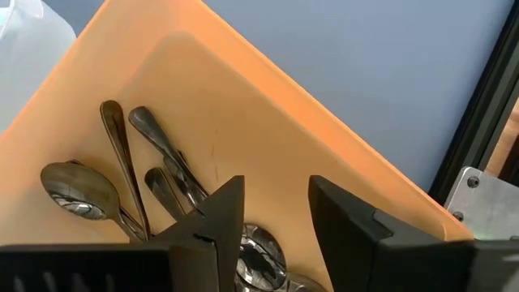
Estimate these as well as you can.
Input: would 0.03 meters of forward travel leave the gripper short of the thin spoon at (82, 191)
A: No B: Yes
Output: B
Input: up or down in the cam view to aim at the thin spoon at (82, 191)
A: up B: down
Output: B
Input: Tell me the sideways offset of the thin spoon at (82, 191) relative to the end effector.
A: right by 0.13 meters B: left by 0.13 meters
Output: B
